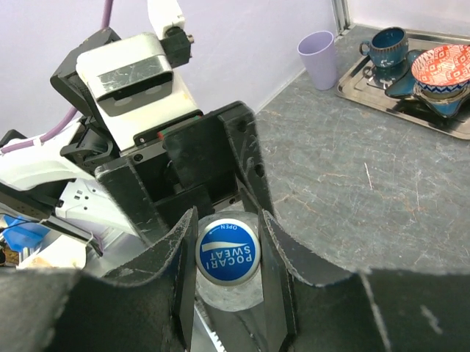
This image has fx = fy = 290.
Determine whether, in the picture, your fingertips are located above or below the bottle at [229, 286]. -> above
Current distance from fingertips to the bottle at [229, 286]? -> 3.7 cm
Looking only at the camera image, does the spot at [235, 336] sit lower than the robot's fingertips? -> yes
